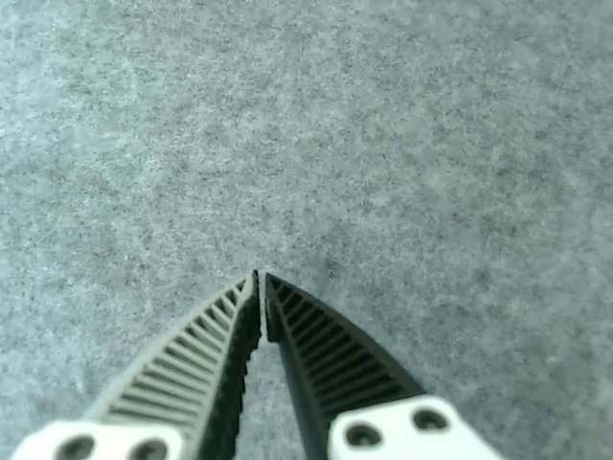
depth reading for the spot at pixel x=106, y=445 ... 70 mm
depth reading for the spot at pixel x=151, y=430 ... 73 mm
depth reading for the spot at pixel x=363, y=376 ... 89 mm
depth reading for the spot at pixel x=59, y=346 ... 154 mm
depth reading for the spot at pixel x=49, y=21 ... 179 mm
